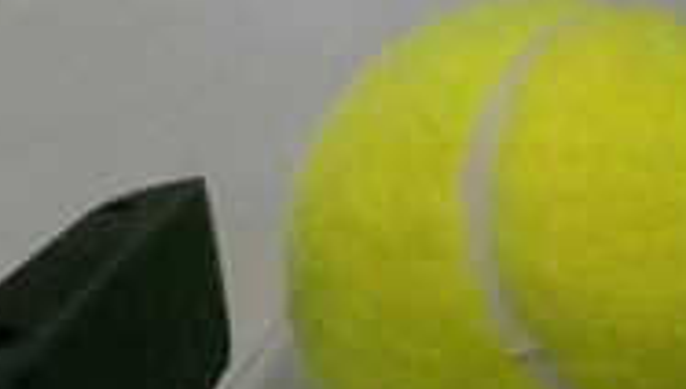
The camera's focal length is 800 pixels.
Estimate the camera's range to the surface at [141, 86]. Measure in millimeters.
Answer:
Maybe 154 millimeters.
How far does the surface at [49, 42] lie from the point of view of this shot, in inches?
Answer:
About 6 inches.
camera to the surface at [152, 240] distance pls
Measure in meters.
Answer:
Around 0.09 meters.
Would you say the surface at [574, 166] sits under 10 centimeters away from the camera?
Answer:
yes
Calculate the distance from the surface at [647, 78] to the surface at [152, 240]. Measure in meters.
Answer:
~0.05 meters
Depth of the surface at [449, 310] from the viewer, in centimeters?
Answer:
It's 7 centimeters away.
